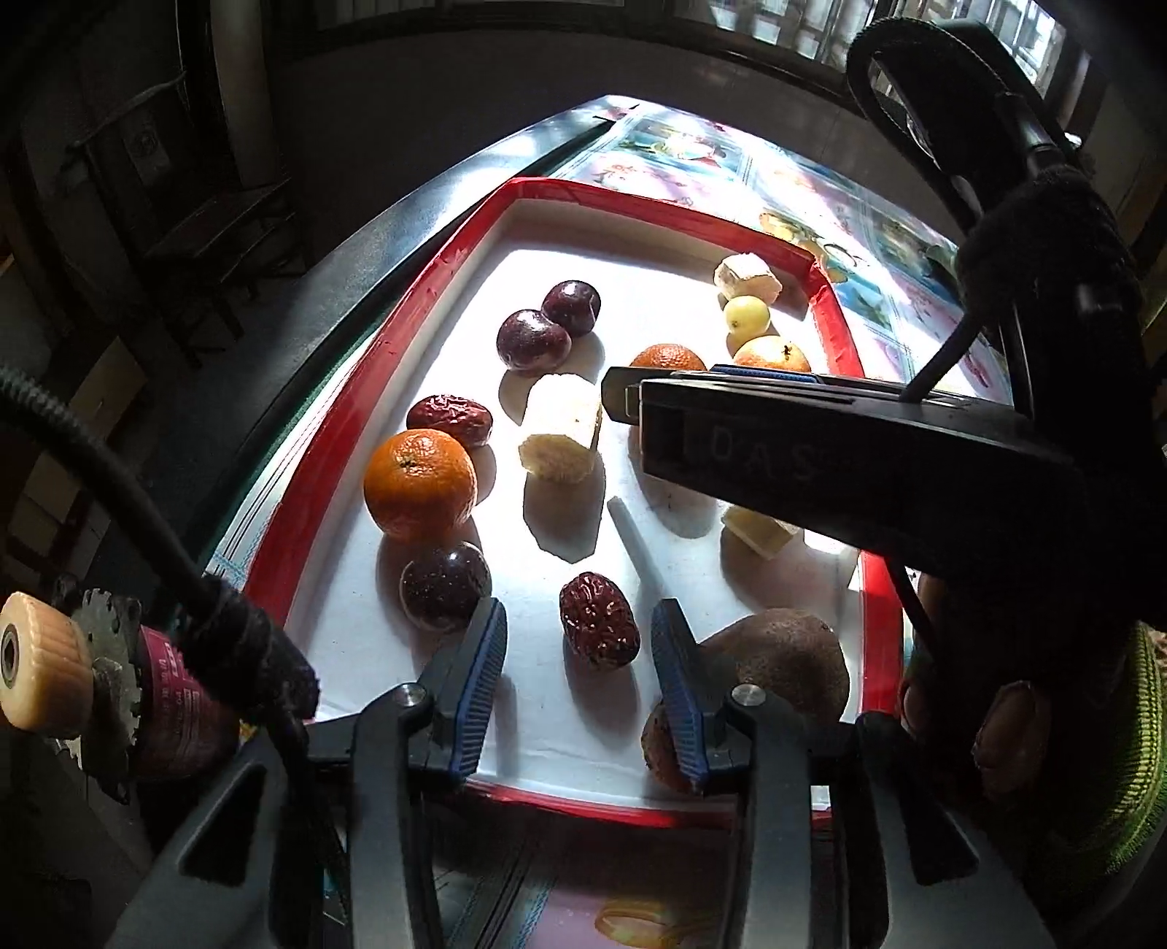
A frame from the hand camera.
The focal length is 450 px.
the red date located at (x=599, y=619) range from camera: 120mm
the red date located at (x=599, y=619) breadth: 20mm
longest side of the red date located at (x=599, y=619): 29mm
